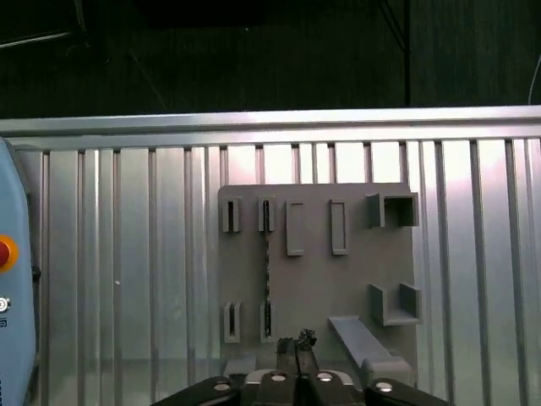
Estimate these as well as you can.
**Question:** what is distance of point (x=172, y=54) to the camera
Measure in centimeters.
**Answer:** About 120.6 centimeters.

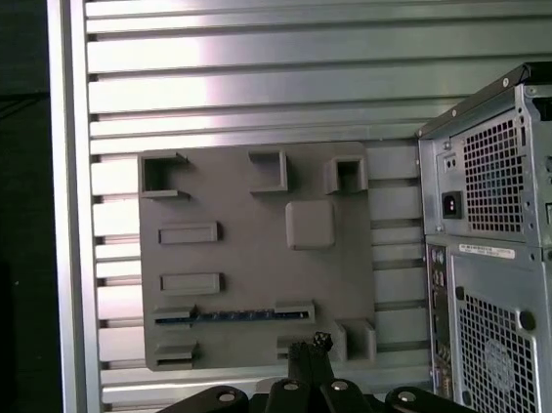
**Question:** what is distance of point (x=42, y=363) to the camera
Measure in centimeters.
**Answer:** About 116.6 centimeters.

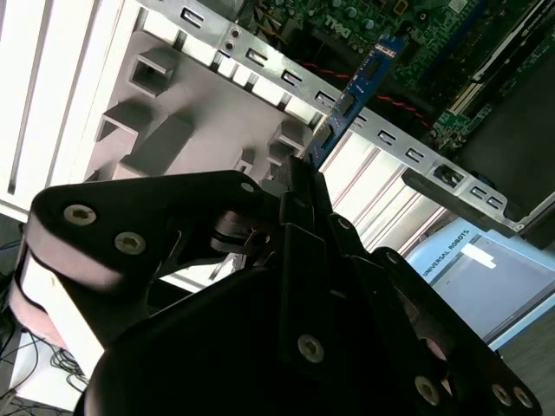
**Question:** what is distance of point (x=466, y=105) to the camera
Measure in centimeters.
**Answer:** About 34.3 centimeters.

